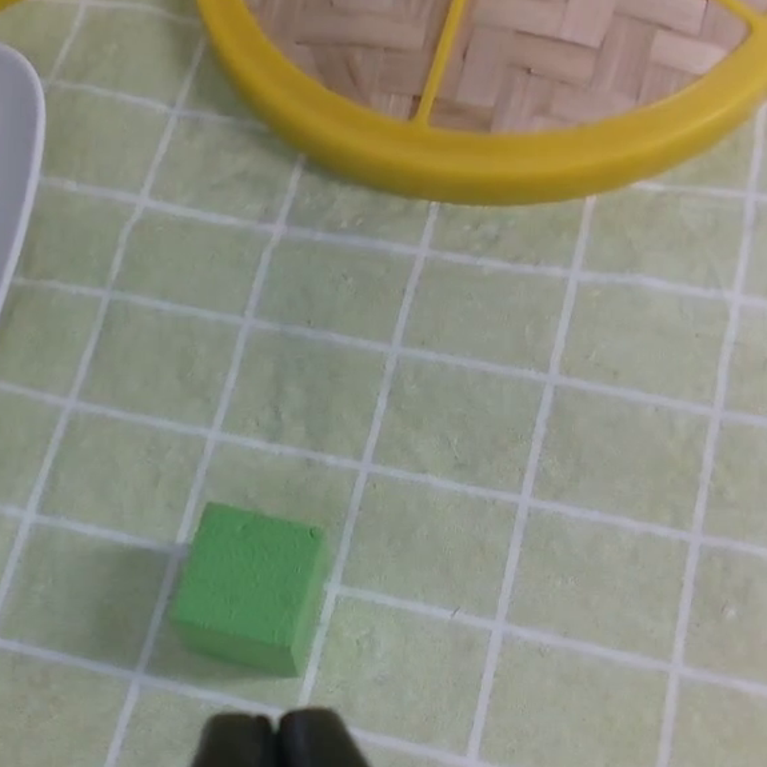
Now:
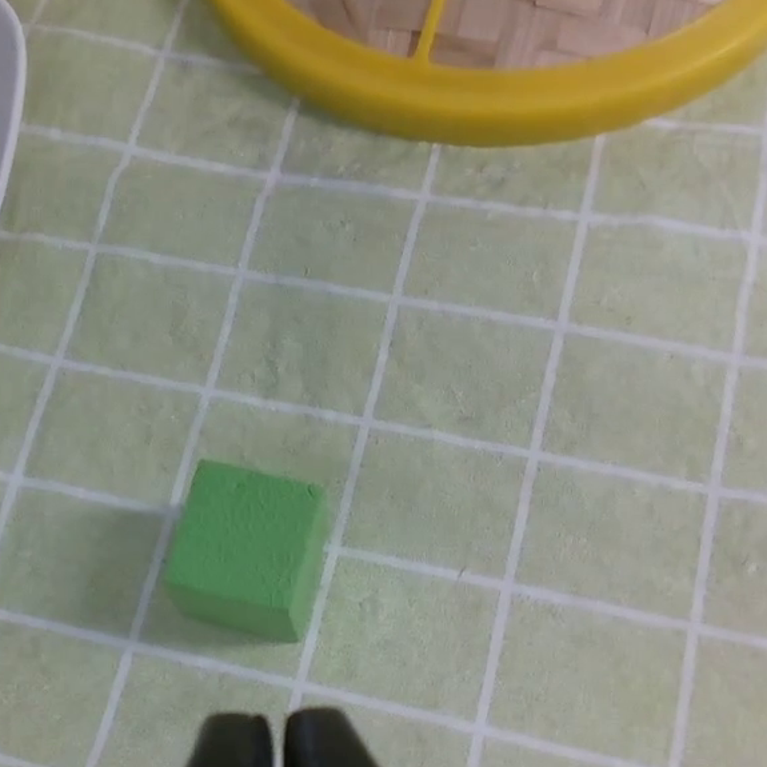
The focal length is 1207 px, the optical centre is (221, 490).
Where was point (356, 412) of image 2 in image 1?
[356, 457]
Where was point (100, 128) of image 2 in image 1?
[114, 181]
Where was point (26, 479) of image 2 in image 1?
[38, 516]
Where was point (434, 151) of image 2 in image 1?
[432, 209]
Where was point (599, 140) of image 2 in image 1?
[589, 201]
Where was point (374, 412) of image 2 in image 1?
[372, 458]
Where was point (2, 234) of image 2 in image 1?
[18, 280]
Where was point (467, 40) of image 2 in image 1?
[465, 105]
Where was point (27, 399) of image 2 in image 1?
[41, 439]
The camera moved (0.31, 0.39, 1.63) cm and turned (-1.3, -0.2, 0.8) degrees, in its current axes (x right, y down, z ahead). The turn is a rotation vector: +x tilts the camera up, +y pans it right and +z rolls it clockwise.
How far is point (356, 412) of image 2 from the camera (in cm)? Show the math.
Same point in image 1: (356, 457)
Lens distortion: small
Corrected for the turn = (356, 457) rotated by (1.3, 0.2, -0.8) degrees = (360, 428)
Parallax in y = 428 − 412 = 16 px
Pixels from centre = 428 − 490 = -62 px
Depth = (focal length × move down − pixels from centre × move ahead) ÷ parallax = (1207 × 0.39 − (-62) × 1.63) ÷ 16 = (470.73 − (-101.06)) ÷ 16 = 571.79 ÷ 16 = 35.7 cm
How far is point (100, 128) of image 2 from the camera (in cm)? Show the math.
Same point in image 1: (114, 181)
Lens distortion: small
Corrected for the turn = (114, 181) rotated by (1.3, 0.2, -0.8) degrees = (113, 153)
Parallax in y = 153 − 128 = 25 px
Pixels from centre = 153 − 490 = -337 px
Depth = (focal length × move down − pixels from centre × move ahead) ÷ parallax = (1207 × 0.39 − (-337) × 1.63) ÷ 25 = (470.73 − (-549.31)) ÷ 25 = 1020.04 ÷ 25 = 40.8 cm
